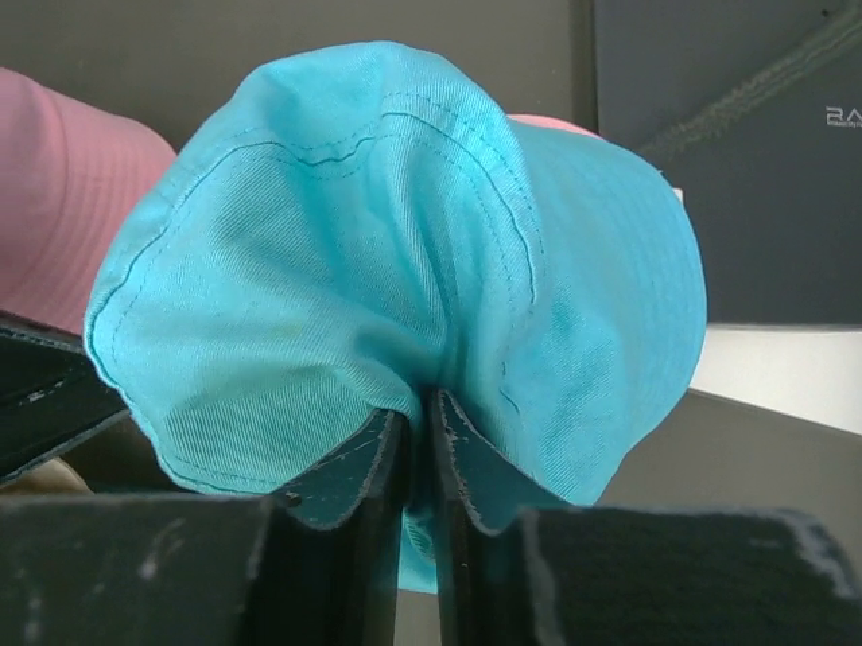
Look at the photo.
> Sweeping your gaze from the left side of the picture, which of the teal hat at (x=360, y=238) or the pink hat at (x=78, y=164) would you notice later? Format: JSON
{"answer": "the teal hat"}
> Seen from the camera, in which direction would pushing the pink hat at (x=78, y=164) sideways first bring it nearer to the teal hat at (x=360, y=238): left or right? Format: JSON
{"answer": "right"}
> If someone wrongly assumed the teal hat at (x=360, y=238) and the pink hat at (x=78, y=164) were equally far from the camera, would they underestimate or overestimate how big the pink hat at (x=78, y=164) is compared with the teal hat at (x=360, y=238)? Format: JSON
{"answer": "underestimate"}
